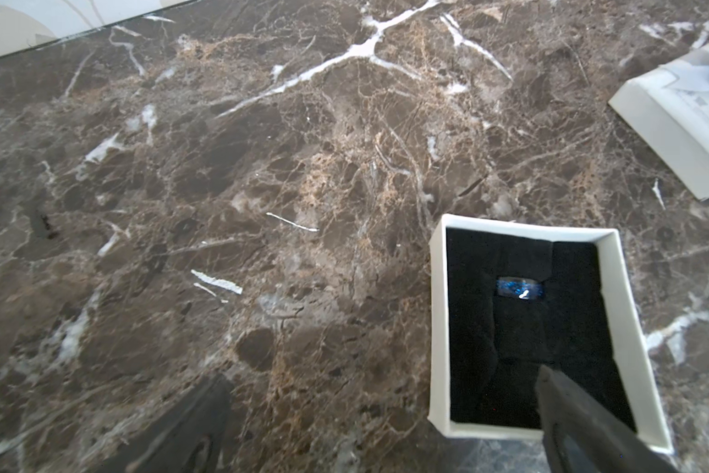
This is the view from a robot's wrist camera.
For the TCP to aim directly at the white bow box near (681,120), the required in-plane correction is 16.5 cm right and 5.4 cm up.
